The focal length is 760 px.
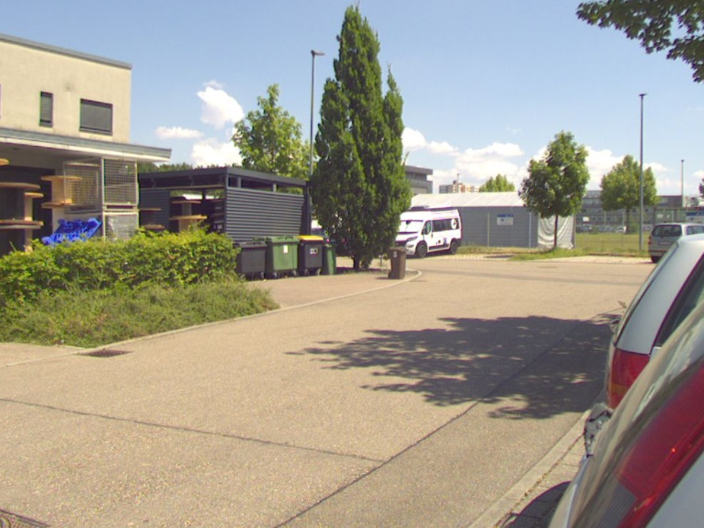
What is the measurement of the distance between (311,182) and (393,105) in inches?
154

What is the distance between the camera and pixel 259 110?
3361cm

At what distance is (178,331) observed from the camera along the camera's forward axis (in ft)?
39.1

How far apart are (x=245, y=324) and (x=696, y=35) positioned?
8.10 meters

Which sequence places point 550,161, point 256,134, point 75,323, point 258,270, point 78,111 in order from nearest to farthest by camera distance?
point 75,323 → point 258,270 → point 78,111 → point 256,134 → point 550,161

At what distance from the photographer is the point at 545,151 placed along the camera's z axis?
37.5m

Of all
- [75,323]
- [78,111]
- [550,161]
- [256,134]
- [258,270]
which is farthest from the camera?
[550,161]

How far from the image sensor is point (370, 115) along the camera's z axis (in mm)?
26001

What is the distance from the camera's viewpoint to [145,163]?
3080 cm

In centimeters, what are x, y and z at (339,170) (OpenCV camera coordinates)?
(-47, -315, 2596)

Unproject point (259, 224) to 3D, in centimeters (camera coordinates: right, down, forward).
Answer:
(-305, -129, 2486)

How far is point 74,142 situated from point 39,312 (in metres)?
17.8

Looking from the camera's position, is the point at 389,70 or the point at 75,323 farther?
the point at 389,70

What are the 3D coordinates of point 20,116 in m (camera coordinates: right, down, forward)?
(-13.04, -5.62, 29.04)

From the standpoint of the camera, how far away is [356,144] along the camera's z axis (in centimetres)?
2605

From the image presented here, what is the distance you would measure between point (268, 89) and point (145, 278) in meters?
21.6

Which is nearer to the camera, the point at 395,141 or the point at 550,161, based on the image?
the point at 395,141

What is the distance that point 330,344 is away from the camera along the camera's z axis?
10.5 metres

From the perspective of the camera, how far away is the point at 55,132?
30.3m

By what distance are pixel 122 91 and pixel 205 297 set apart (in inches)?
884

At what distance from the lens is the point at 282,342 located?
10.7 m

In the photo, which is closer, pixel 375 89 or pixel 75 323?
pixel 75 323

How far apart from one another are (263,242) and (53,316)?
12.8 meters
